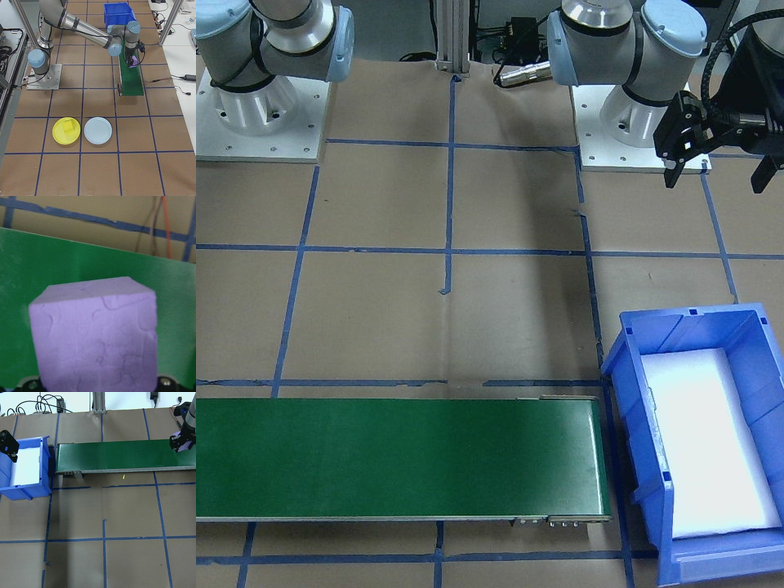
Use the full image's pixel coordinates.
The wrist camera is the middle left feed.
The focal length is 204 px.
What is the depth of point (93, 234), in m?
0.26
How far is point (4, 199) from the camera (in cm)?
24.2
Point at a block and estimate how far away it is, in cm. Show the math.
Location: (96, 334)
Edge pixels: (32, 335), (156, 335)
Size in the image = 156 - 32 = 124 px
Physical size ~ 6.2 cm
Depth = focal length * physical size / size in the image = 204 * 6.2 / 124 = 10.2 cm
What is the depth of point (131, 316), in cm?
10.0
